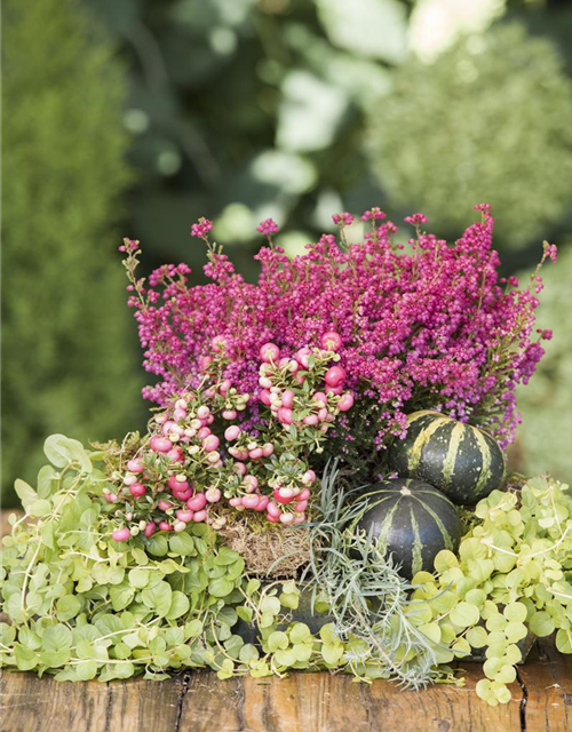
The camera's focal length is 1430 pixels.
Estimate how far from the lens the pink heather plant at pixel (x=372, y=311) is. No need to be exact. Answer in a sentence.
The depth is 1.13 m.
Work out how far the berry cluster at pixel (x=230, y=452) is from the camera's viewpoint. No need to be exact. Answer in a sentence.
It's 1.09 m away.
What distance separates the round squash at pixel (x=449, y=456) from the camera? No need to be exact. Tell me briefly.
1.12 m from the camera.
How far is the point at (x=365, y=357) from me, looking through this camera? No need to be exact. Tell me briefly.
Roughly 1.10 m from the viewpoint.
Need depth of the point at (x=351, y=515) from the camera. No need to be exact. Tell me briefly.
About 1.11 m from the camera.
